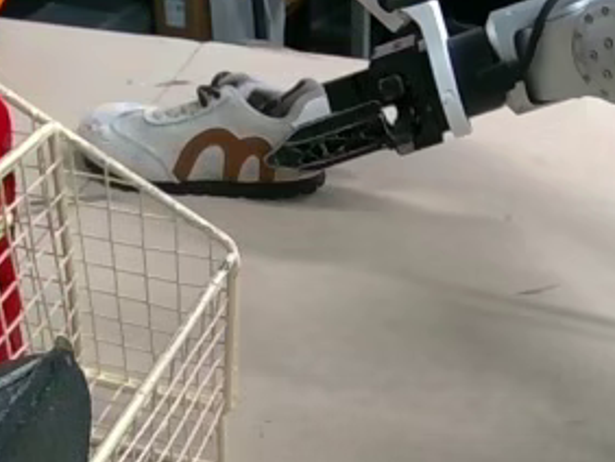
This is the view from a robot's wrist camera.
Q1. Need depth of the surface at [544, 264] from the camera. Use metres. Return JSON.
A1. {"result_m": 0.479}

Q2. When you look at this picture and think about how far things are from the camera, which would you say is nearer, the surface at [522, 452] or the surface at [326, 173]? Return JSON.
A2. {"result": "surface at [522, 452]"}

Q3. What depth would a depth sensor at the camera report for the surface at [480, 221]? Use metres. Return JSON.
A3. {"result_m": 0.513}

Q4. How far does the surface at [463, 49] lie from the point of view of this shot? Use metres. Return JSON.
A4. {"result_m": 0.453}

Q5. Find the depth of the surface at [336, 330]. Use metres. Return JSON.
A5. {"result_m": 0.421}

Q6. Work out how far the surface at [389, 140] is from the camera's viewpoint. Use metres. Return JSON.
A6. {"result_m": 0.470}

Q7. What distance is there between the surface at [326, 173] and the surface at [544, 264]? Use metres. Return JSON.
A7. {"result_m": 0.150}

